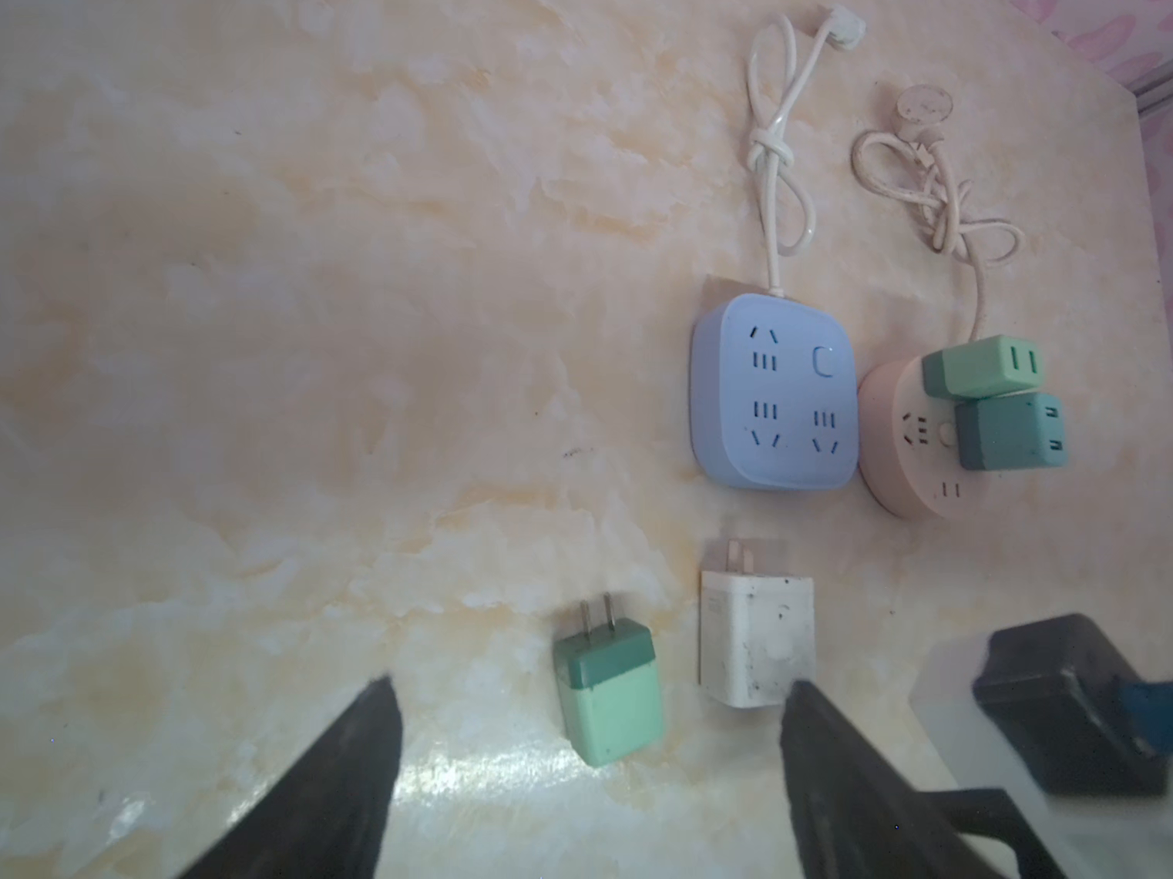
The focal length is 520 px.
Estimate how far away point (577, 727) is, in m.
0.223
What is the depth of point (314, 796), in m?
0.067
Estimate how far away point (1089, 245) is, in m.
0.508
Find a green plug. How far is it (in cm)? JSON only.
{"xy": [608, 695], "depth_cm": 22.1}
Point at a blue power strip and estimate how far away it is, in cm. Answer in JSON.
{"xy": [774, 390], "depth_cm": 27.6}
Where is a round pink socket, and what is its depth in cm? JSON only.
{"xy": [915, 450], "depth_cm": 31.7}
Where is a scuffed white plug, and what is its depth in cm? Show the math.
Position in the image: (754, 642)
Opposite edges: (698, 624), (815, 624)
Size in pixels = 815 - 698 = 117 px
Real size ≈ 5.9 cm
Depth = focal length * real size / size in pixels = 520 * 5.9 / 117 = 26.2 cm
